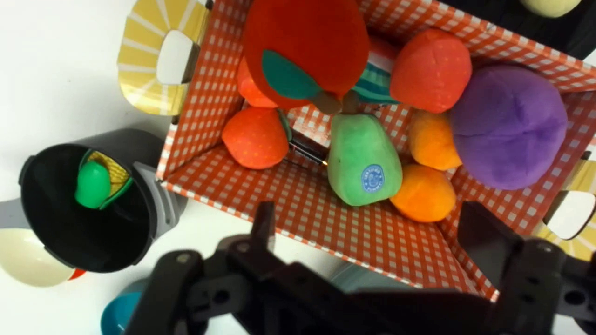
checked carton box position in the image	(396, 242)
